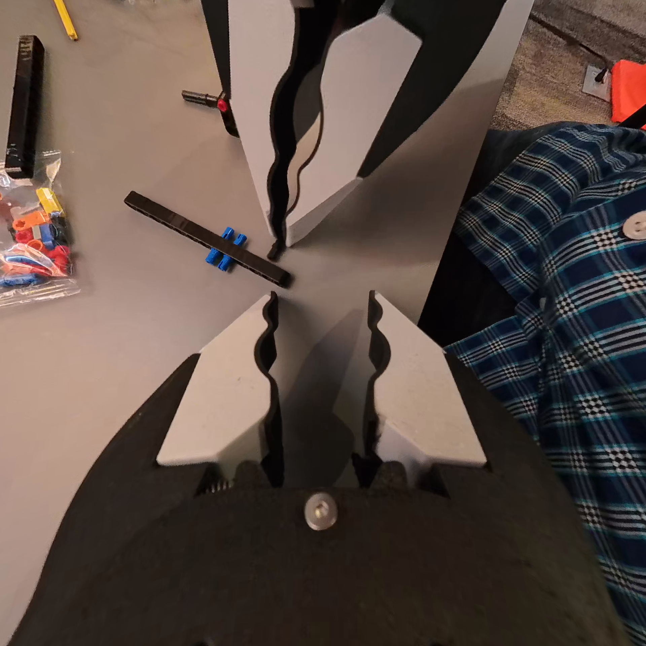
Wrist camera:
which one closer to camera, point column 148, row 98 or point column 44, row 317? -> Point column 44, row 317.
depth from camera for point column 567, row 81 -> 1159 millimetres.
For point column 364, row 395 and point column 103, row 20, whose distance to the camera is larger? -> Point column 103, row 20.
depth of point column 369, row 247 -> 166 millimetres.
